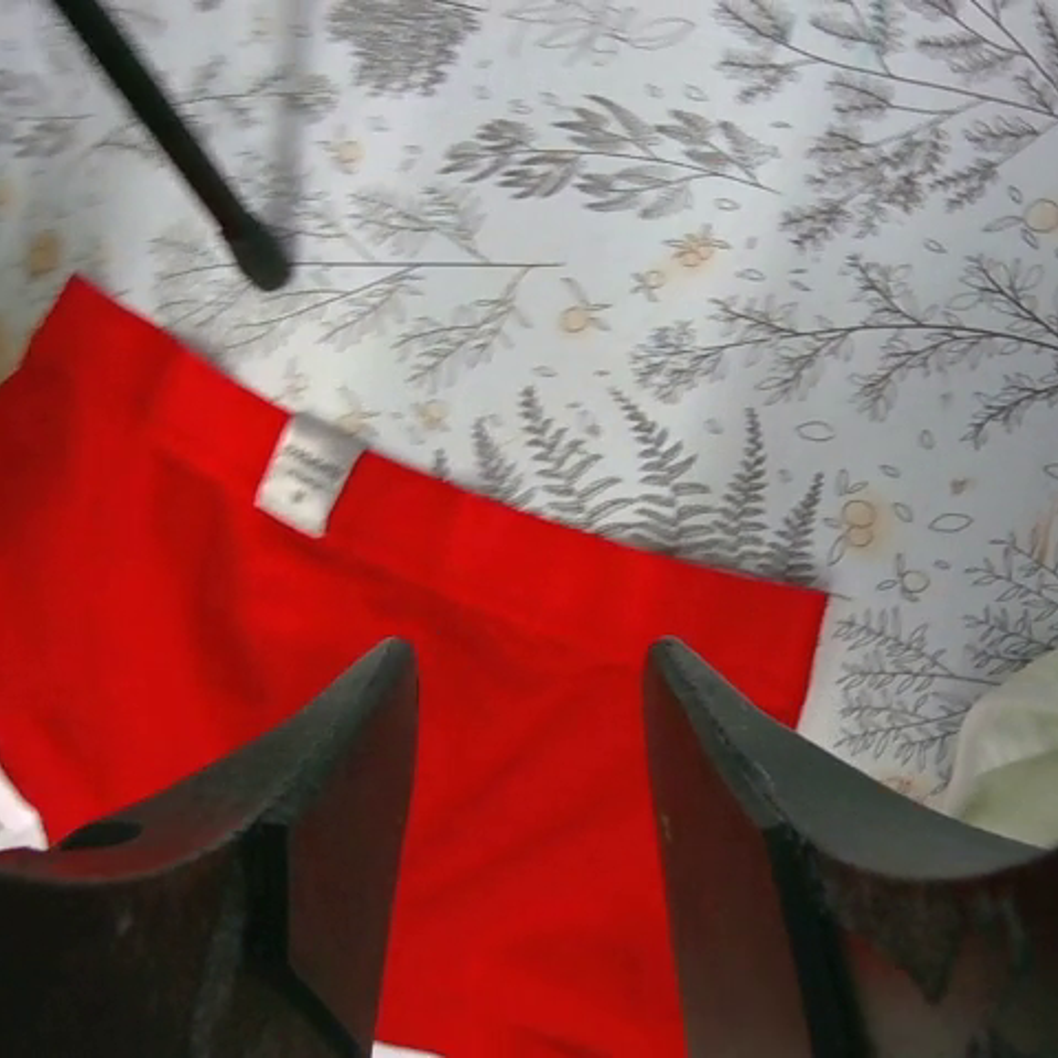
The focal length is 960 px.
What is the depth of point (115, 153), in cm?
37.4
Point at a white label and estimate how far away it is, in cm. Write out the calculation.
Location: (314, 457)
Endpoints: (284, 521), (329, 425)
Apparent span = √((329 - 284)² + (521 - 425)²) = 106 px
Real span ≈ 3.8 cm
Distance = focal length × real span / apparent span = 960 × 3.8 / 106 = 34.4 cm
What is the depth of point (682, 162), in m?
0.29
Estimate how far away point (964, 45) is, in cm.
26.5
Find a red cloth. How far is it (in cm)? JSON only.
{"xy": [137, 618], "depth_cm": 35.6}
